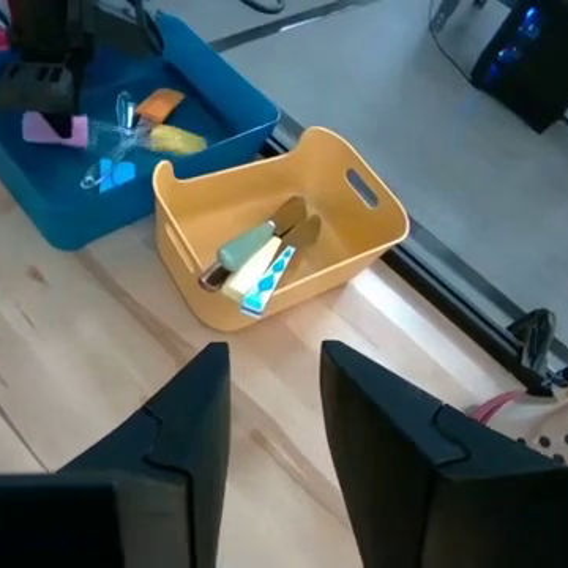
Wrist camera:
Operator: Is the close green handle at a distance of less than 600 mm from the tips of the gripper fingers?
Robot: yes
